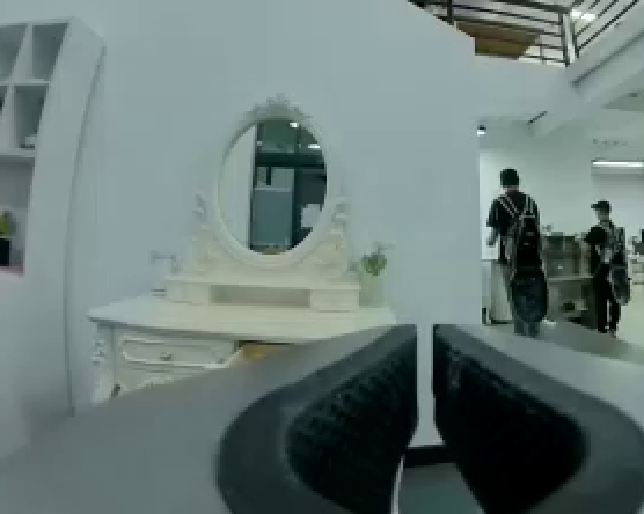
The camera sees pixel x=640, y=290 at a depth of 15 feet.
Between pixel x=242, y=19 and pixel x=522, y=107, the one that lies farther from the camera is pixel x=522, y=107.
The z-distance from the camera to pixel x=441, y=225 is 5 feet.
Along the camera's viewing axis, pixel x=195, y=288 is 4 feet out.
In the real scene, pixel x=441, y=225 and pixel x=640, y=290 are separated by 18 feet, point to point.
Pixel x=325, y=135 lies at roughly 5 feet from the camera.
